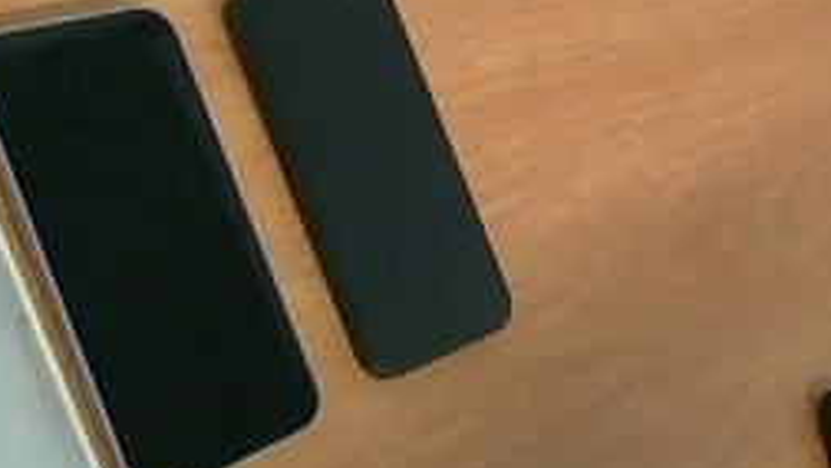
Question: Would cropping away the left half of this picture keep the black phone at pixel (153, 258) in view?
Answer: No

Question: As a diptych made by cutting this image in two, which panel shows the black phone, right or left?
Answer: Left

